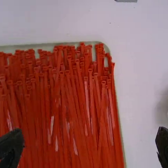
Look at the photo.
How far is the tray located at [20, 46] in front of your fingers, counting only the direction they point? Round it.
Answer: 0.21 m
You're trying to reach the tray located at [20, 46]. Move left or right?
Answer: left
